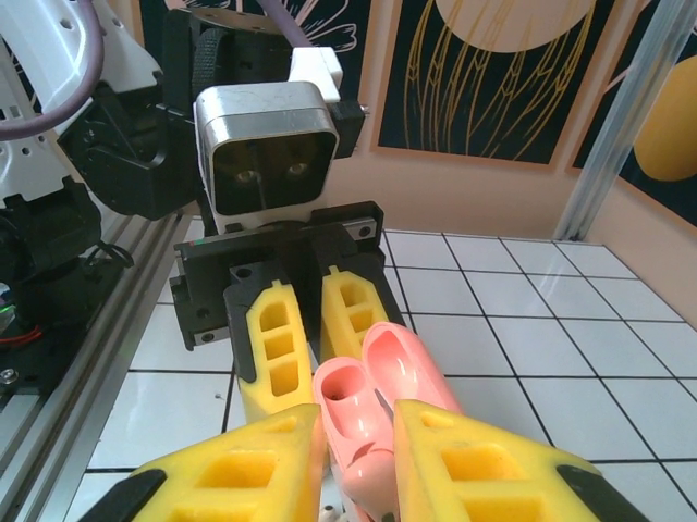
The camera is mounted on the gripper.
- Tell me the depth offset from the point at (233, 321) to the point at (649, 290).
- Approx. 0.496 m
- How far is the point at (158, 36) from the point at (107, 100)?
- Approx. 0.427 m
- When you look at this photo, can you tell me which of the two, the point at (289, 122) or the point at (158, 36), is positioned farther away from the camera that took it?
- The point at (158, 36)
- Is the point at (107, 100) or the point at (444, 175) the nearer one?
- The point at (107, 100)
